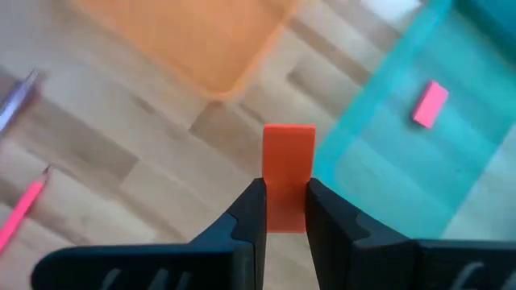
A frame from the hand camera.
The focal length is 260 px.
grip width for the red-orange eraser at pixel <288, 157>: 1.8 cm.
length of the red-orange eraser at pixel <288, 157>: 4.4 cm.
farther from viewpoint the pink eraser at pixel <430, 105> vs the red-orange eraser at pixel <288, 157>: The pink eraser.
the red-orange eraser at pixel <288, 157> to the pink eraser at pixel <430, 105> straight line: 23.8 cm.
